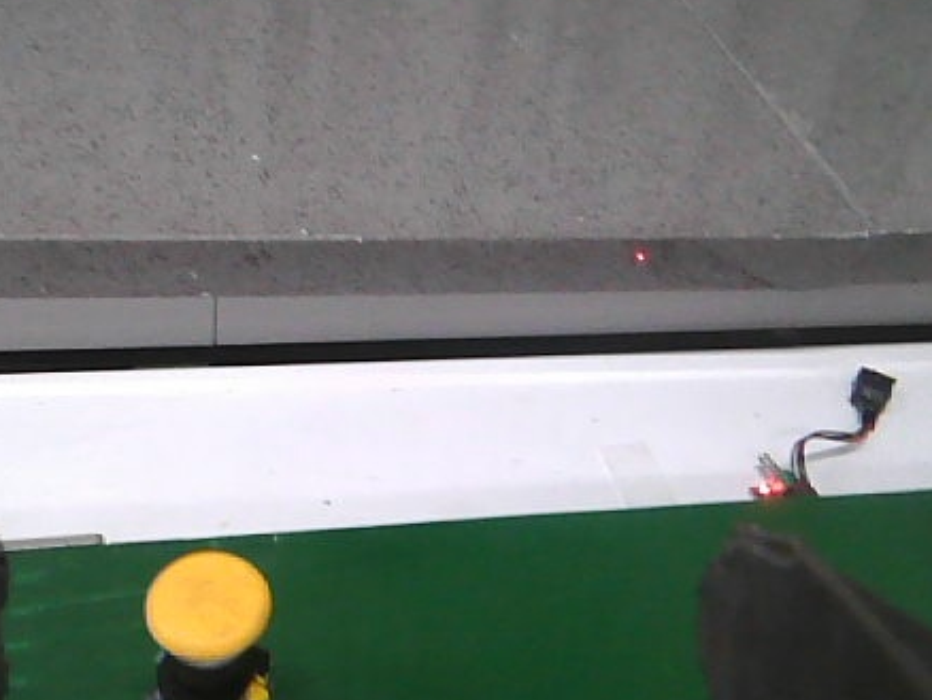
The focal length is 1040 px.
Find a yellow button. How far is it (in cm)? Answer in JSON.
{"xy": [207, 603], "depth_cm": 31.3}
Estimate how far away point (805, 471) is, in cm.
57.4
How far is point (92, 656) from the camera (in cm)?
38.5
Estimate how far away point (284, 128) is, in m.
0.624
